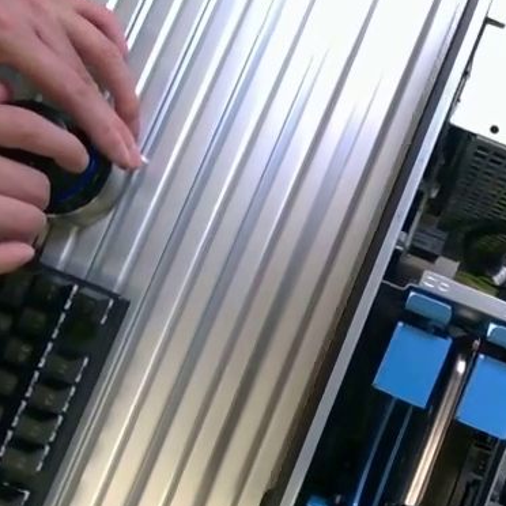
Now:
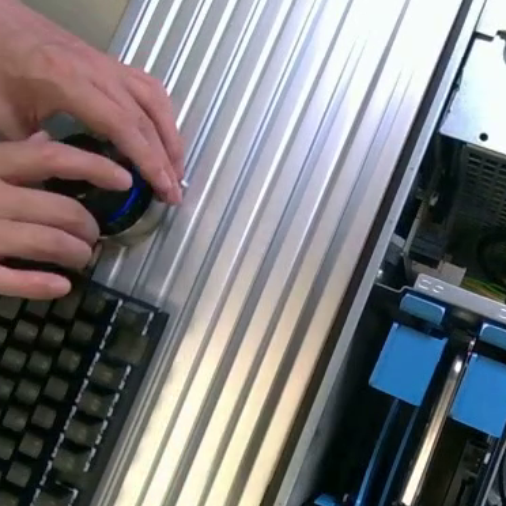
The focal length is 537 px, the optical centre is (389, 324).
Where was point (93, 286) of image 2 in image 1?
[42, 269]
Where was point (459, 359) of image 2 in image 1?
[461, 359]
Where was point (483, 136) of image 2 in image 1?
[494, 129]
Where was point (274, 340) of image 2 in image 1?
[244, 329]
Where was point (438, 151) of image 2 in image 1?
[443, 142]
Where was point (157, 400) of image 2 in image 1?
[117, 392]
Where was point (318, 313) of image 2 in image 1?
[292, 301]
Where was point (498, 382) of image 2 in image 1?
[503, 383]
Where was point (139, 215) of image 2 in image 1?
[95, 192]
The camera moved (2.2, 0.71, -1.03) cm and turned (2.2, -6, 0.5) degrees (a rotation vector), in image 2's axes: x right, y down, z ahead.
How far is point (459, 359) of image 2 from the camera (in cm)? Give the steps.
In image 1: (461, 359)
Lens distortion: small
With the camera's turn undone = (461, 359) rotated by (-2.2, 6, -0.5) degrees = (520, 380)
Disparity in x = 520 - 459 = 61 px
Pixels from centre = 520 - 389 = 131 px
Depth = (focal length * move right - pixels from centre * move ahead) / disparity = (537 * 2.2 - 131 * (-1.03)) / 61 = (1181.4 - (-134.93)) / 61 = 1316.33 / 61 = 21.6 cm
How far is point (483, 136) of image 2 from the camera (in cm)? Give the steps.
In image 1: (494, 129)
Lens distortion: small
With the camera's turn undone = (494, 129) rotated by (-2.2, 6, -0.5) degrees = (550, 146)
Disparity in x = 550 - 483 = 67 px
Pixels from centre = 550 - 389 = 161 px
Depth = (focal length * move right - pixels from centre * move ahead) / disparity = (537 * 2.2 - 161 * (-1.03)) / 67 = (1181.4 - (-165.83)) / 67 = 1347.23 / 67 = 20.1 cm
